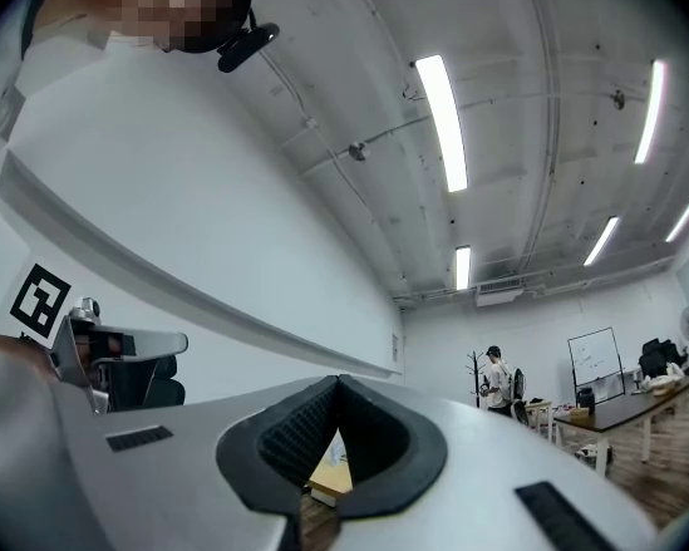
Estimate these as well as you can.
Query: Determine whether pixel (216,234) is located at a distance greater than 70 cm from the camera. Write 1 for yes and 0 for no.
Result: 1
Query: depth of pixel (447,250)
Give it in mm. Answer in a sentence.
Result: The camera sees pixel (447,250) at a depth of 3044 mm.
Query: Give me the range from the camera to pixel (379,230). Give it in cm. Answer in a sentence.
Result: The range from the camera to pixel (379,230) is 252.3 cm.
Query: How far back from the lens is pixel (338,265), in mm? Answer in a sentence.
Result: From where the picture was taken, pixel (338,265) is about 2359 mm away.
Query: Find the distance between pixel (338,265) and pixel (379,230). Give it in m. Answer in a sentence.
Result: Between pixel (338,265) and pixel (379,230), the distance is 0.754 m.
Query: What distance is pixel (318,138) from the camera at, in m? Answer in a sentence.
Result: Seen from the camera, pixel (318,138) lies at a depth of 1.711 m.
